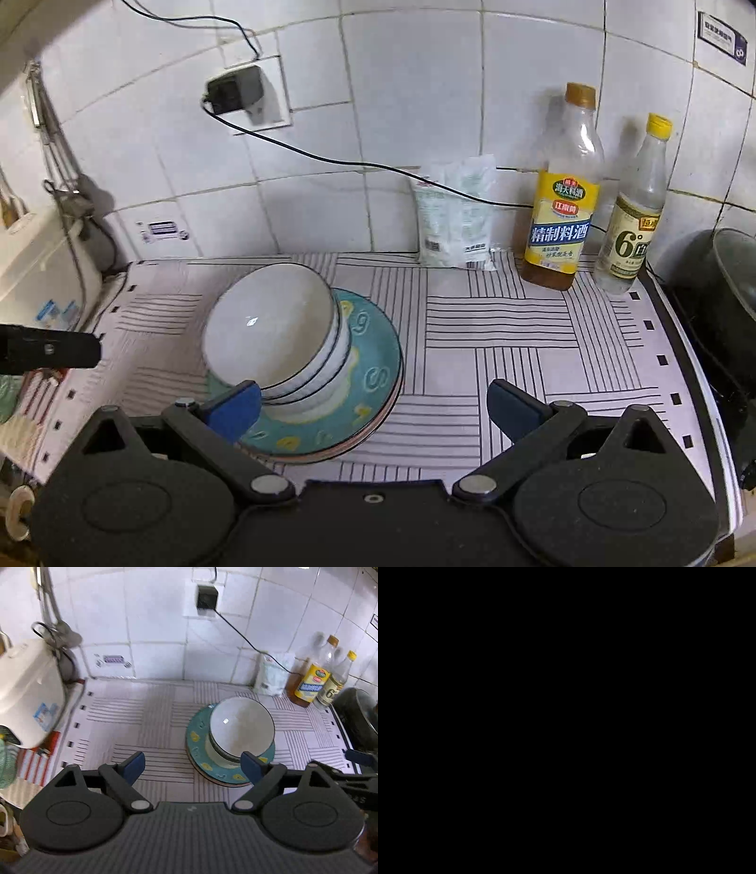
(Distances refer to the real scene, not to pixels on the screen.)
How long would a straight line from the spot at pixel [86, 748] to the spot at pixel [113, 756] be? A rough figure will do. ~0.07 m
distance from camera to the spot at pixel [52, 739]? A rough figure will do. ~0.34 m
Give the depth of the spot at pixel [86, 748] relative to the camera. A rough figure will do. ~0.34 m
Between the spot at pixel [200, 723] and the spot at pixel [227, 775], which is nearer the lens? the spot at pixel [227, 775]
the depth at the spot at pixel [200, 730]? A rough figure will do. ~0.35 m
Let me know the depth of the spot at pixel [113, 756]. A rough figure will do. ~0.34 m
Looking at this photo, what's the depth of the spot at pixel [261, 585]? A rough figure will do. ~0.30 m
